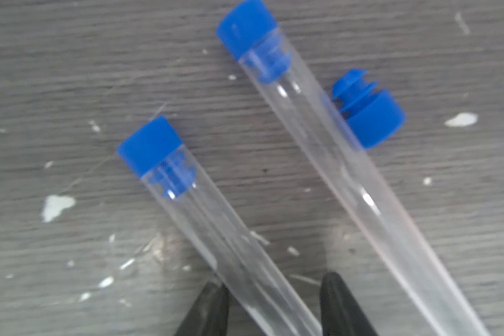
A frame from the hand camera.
the loose stopper located at [371, 113] distance along gripper axis	1.4 centimetres
the loose stopper located at [371, 113] lateral offset from jaws	right: 3.0 centimetres
Aim at the loose stopper located at [371, 113] image vertical direction	up
